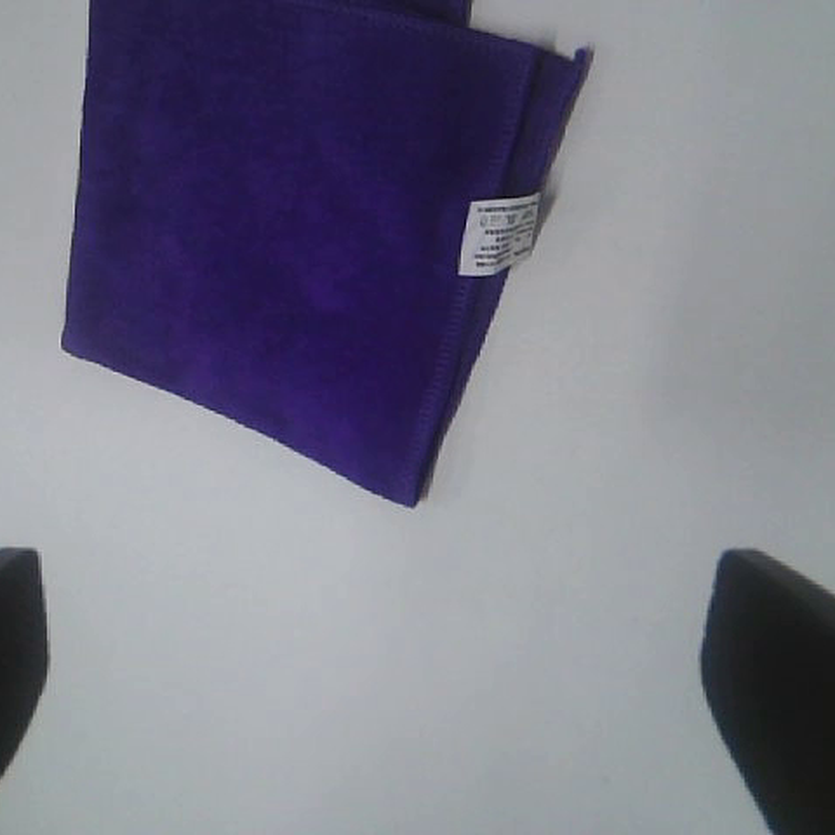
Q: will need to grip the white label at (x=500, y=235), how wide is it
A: ~0.023 m.
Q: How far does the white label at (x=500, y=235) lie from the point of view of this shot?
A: ~0.286 m.
